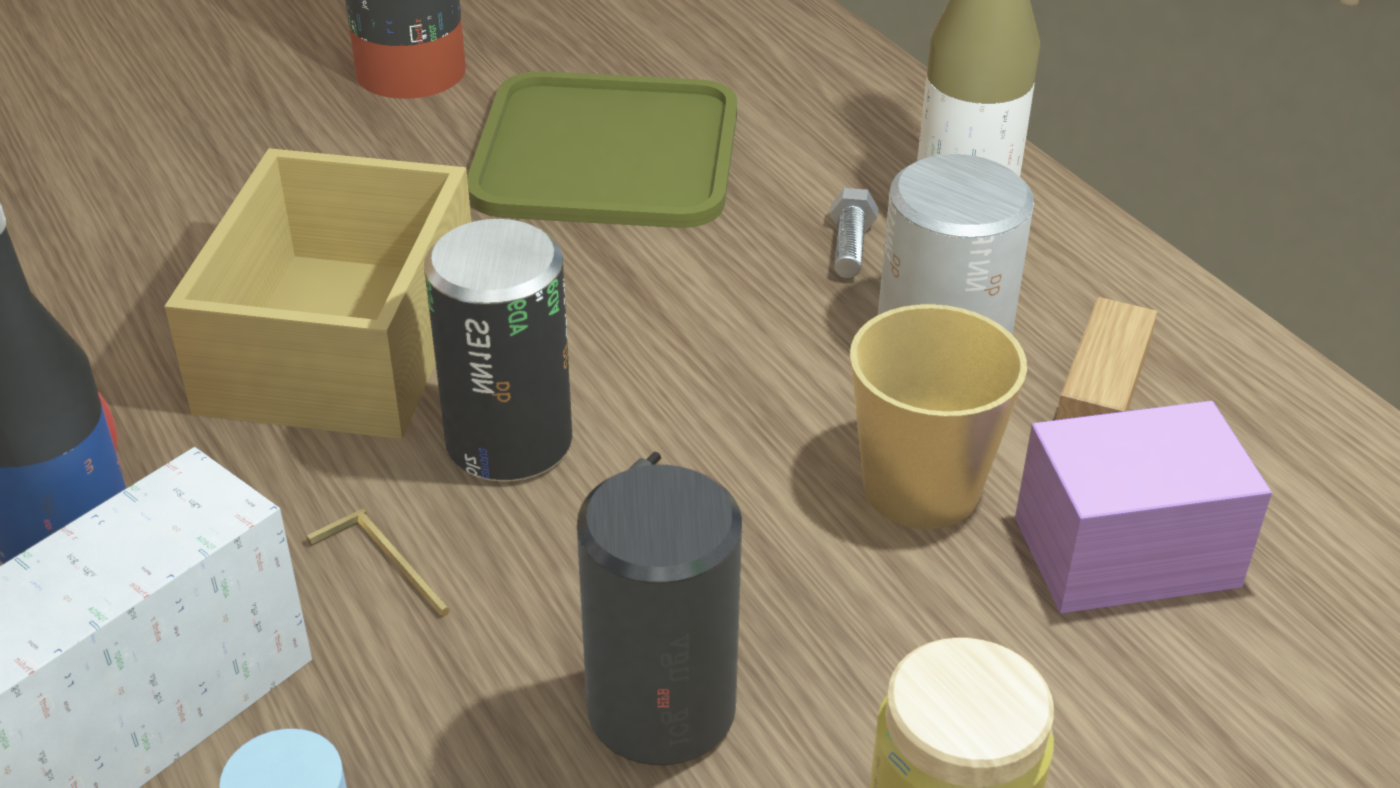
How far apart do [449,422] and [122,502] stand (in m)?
0.184

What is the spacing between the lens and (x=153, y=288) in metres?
0.985

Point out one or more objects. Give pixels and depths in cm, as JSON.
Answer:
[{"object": "hex key", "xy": [387, 548], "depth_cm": 82.0}, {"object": "bin", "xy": [321, 265], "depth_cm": 99.8}]

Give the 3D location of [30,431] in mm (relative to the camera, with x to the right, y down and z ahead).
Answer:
(-273, 15, 691)

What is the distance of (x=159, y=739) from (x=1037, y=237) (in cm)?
58.9

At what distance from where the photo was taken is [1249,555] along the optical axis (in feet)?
2.611

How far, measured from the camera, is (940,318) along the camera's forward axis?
2.750 ft

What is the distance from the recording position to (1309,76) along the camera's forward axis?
8.196 ft

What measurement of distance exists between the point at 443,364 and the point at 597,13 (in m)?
0.499

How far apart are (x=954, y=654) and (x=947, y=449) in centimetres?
18.4

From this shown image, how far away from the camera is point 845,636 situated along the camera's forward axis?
30.93 inches

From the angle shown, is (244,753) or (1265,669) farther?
(1265,669)

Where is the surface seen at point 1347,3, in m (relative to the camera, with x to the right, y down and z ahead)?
(1.021, -0.616, 2.669)

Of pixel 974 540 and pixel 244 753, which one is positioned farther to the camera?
pixel 974 540

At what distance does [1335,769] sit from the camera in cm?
73.0

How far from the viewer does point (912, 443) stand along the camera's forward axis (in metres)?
0.793

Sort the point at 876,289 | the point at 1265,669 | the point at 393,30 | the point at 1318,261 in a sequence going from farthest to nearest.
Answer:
the point at 1318,261 > the point at 393,30 > the point at 876,289 > the point at 1265,669

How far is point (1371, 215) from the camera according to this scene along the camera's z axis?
2.224m
